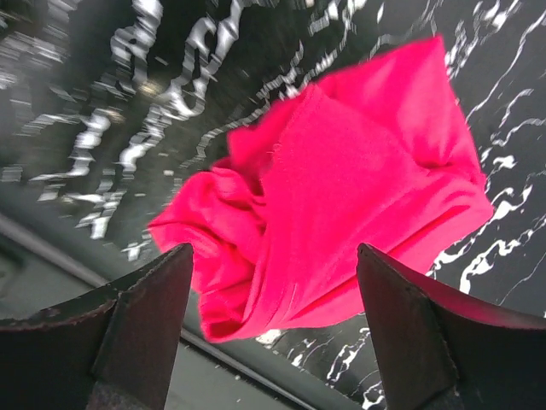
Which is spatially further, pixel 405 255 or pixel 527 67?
pixel 527 67

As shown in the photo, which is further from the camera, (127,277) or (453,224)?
(453,224)

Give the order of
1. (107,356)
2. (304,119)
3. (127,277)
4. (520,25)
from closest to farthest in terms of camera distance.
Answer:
(107,356), (127,277), (304,119), (520,25)

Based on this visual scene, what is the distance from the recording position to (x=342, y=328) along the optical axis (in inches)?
13.26

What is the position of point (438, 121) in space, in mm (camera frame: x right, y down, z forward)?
(132, -71, 270)

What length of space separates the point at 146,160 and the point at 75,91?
0.07 m

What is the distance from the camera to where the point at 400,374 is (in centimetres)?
9.9

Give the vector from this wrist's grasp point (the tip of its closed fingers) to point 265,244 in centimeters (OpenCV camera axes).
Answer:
(-0.6, 0.7, 9.7)

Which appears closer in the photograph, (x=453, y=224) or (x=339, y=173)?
(x=339, y=173)

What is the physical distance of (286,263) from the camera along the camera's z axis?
0.801 feet

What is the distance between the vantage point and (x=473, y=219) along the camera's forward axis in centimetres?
27.8

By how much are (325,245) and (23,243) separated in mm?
246

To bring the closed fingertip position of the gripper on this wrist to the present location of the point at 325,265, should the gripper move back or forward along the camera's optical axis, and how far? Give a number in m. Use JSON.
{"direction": "forward", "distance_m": 0.100}

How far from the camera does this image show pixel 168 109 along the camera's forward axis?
0.26 m

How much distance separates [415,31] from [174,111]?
208 mm

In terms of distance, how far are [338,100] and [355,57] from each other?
0.05 m

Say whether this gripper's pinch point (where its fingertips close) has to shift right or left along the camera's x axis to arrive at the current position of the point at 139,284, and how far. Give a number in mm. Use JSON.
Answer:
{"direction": "left", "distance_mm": 39}

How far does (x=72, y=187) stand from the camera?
0.870 feet

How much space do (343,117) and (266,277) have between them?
0.421ft

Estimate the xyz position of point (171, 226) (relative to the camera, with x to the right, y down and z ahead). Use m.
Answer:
(-0.086, 0.015, 0.272)

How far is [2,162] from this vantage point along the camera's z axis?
25.3 centimetres

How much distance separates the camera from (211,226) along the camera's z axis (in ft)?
0.89

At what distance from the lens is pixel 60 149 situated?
0.26m

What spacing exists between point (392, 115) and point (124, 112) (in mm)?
208

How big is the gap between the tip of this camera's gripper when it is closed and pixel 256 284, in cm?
10.9

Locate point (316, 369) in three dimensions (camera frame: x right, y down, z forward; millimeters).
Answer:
(42, 167, 345)

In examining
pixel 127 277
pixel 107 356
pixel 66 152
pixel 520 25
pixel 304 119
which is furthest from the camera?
pixel 520 25
